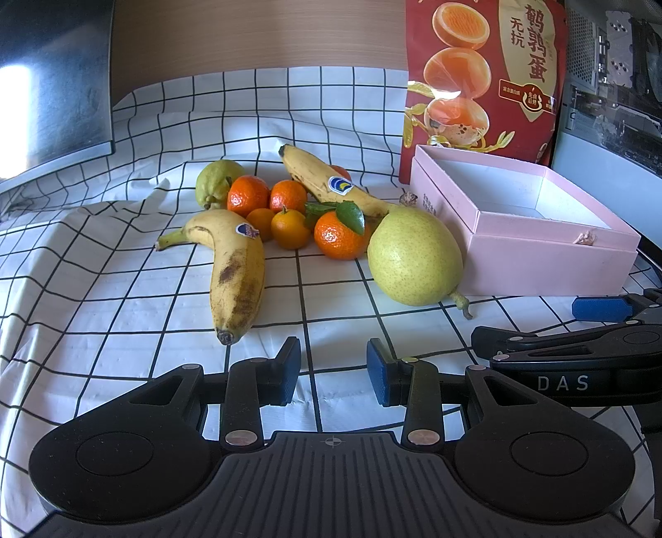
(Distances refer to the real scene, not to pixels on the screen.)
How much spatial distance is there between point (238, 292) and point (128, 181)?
0.311 m

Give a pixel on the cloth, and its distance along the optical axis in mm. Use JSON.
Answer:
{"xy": [124, 314], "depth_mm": 190}

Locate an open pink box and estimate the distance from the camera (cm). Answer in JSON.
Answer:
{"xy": [550, 265], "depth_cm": 19.4}

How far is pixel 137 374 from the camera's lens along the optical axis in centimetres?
14.9

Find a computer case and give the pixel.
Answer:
(612, 83)

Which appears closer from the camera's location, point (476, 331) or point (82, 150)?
point (476, 331)

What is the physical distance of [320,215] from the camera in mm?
254

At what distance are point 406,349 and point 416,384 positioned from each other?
0.310 feet

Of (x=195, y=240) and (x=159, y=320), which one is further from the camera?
(x=195, y=240)

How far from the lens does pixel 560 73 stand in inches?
11.73

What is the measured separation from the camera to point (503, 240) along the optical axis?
0.606 feet

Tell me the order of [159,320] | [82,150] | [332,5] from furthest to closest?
[332,5] > [82,150] > [159,320]

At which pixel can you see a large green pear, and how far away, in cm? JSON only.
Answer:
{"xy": [414, 256], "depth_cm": 17.6}

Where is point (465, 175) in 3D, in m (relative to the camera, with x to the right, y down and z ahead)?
(0.166, -0.120, 0.349)

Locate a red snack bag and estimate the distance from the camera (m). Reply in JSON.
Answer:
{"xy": [484, 75], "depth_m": 0.300}

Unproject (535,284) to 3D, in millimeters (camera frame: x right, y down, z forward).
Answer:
(160, 11, 206)

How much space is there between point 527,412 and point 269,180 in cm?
36.0

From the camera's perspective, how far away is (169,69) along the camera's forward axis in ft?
1.110

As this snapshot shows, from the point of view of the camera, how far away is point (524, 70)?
0.290m

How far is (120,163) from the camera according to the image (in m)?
0.352

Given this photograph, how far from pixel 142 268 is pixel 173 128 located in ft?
0.749

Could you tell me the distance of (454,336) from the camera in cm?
18.3

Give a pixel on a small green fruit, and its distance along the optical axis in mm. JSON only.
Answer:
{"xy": [217, 182], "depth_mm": 292}
